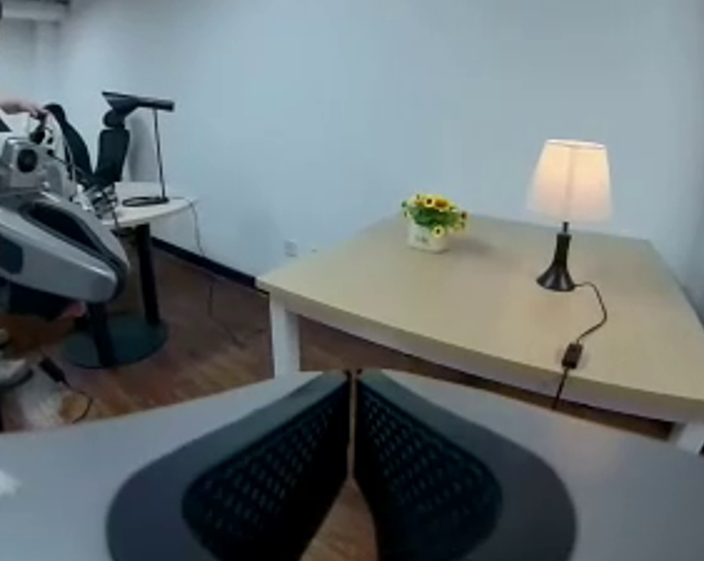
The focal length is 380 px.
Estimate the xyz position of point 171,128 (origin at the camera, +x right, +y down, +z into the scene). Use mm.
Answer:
(-1309, -1033, 2366)

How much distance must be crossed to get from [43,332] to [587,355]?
7.578 ft

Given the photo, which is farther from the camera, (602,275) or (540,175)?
(602,275)

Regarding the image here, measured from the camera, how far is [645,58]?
3.085 feet

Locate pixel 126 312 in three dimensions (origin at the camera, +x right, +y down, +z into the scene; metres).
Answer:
(-1.267, 0.227, 1.987)

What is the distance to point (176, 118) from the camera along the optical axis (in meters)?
2.31

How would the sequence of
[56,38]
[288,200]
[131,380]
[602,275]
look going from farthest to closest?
[56,38] → [288,200] → [131,380] → [602,275]

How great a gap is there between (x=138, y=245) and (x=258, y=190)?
28.68 inches

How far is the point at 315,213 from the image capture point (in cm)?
192.9

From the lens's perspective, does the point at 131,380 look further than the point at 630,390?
Yes

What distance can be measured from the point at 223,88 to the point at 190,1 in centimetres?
70.8

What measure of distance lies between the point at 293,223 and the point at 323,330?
0.60m

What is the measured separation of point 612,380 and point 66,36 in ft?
17.02

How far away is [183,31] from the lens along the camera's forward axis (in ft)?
6.58

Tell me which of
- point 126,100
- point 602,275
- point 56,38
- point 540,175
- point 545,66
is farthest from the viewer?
point 56,38

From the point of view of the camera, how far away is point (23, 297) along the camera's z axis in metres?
0.20

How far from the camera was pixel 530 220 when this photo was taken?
1.38m

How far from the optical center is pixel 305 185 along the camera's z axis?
6.227ft

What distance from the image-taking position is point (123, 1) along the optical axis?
227.2 centimetres

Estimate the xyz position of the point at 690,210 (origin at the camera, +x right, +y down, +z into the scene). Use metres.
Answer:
(1.216, -0.185, 1.056)

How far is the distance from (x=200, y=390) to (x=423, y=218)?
1158 mm

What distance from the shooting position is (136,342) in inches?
68.72

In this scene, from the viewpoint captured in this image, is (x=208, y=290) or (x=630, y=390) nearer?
(x=630, y=390)
